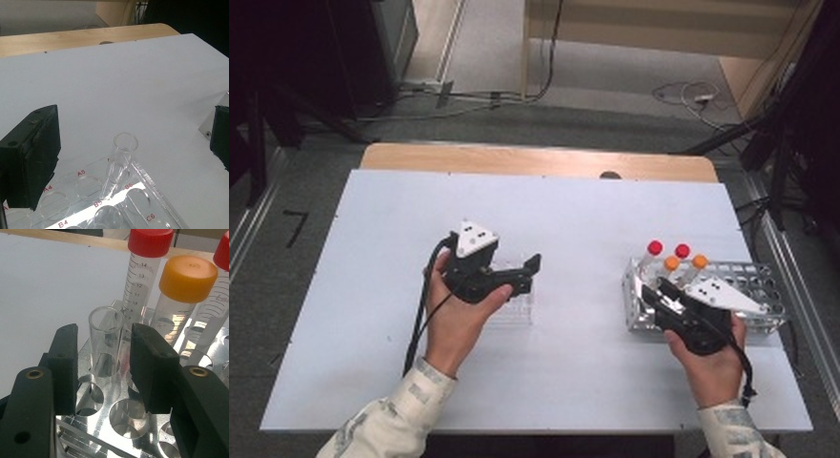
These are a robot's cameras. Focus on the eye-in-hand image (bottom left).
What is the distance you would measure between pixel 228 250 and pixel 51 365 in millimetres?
85

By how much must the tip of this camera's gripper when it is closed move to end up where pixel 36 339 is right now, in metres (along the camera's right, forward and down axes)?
(-0.084, 0.115, -0.011)

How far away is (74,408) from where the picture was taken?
0.08 m

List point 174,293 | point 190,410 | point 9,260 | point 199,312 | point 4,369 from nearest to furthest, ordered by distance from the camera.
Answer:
point 190,410
point 174,293
point 199,312
point 4,369
point 9,260

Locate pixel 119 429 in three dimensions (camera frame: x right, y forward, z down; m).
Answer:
(0.002, 0.095, 0.039)

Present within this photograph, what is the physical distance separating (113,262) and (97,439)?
0.32 metres

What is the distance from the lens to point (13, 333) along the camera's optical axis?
0.23 meters

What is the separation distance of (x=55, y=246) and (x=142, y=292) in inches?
13.50

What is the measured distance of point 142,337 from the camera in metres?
0.09

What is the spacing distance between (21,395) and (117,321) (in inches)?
1.75

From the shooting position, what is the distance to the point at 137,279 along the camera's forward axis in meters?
0.12

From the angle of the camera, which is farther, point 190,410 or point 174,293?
point 174,293

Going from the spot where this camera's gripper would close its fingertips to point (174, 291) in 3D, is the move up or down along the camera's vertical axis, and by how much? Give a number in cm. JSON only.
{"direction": "up", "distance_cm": 2.8}

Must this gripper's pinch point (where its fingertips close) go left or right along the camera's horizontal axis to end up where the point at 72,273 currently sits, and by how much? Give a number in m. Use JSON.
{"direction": "left", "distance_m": 0.064}

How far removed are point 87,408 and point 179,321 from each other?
61 mm

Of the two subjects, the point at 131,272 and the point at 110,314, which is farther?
the point at 131,272

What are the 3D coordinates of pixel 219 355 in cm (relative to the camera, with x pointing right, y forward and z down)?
(6.0, 12.7, 0.7)

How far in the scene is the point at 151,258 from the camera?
0.347 feet

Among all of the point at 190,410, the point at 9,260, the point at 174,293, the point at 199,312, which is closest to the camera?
the point at 190,410

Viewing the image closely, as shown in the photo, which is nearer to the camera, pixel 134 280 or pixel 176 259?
pixel 176 259

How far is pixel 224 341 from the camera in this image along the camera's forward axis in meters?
0.14

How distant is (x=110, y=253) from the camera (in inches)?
15.04

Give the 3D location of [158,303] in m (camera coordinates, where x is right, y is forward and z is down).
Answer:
(0.020, 0.101, -0.019)

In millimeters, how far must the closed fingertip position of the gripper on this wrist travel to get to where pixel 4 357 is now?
147

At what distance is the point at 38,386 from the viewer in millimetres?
63

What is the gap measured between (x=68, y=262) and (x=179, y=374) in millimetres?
334

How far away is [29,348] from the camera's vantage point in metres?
0.22
